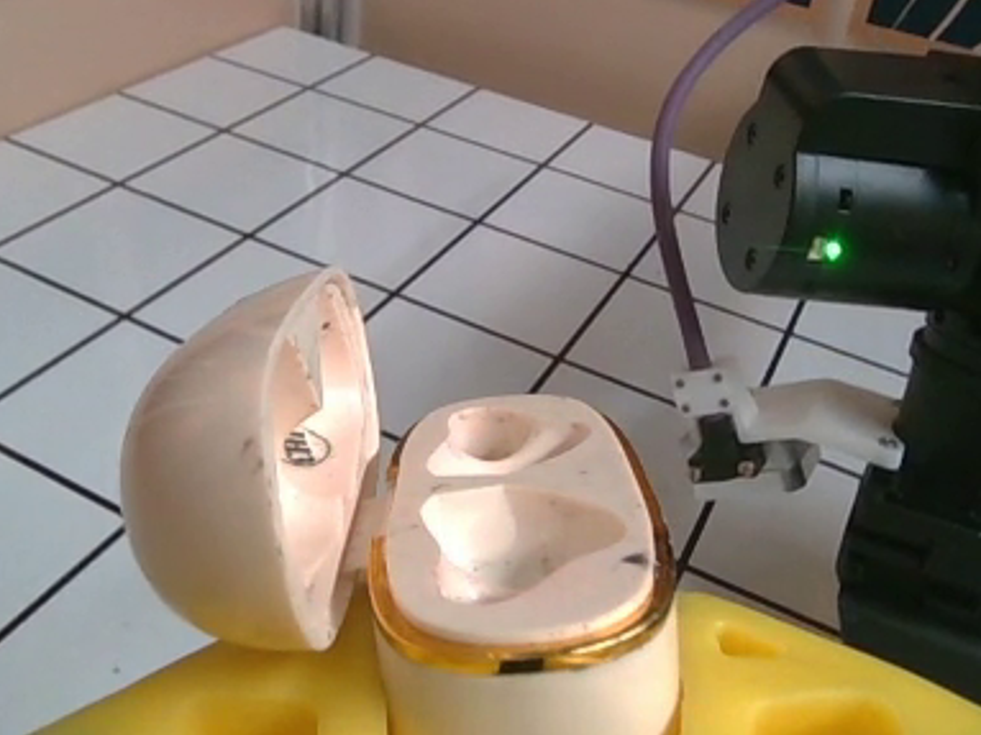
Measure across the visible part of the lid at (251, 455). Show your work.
True size: about 2.8 cm
Endpoints: (251, 298), (251, 644)
Apparent size = 644 - 298 = 346 px
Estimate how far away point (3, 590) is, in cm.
37.0
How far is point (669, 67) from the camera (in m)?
0.81
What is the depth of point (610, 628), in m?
0.07
